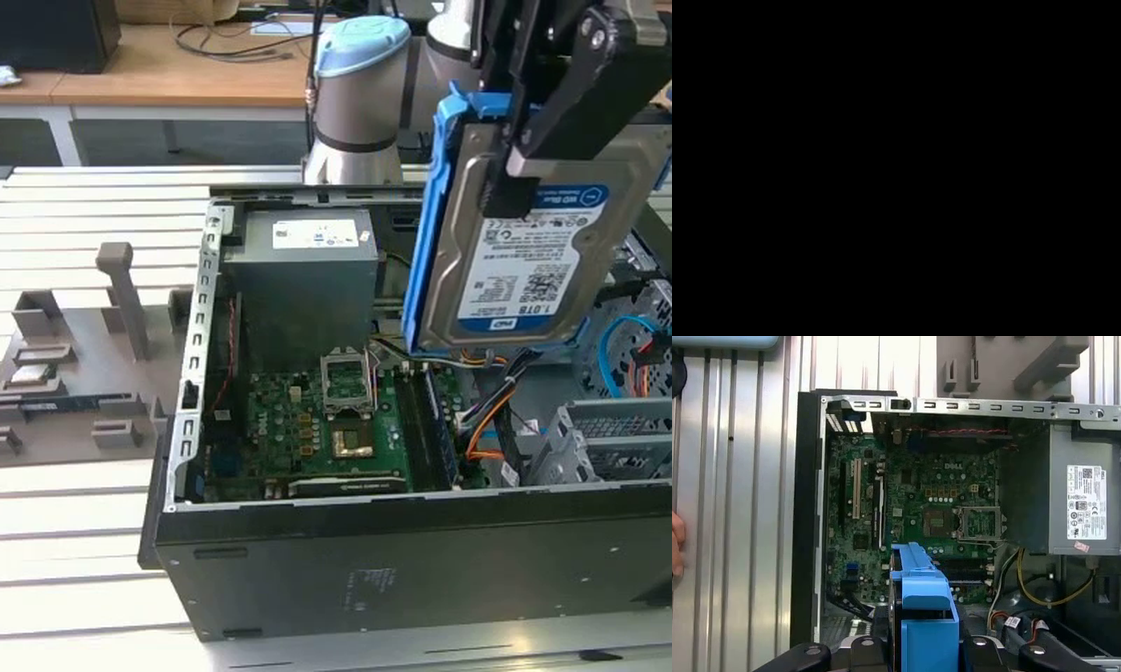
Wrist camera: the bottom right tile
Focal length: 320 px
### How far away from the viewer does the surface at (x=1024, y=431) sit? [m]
0.37 m

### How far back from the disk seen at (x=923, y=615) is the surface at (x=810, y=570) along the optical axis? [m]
0.18 m

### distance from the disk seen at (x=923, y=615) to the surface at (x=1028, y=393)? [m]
0.46 m

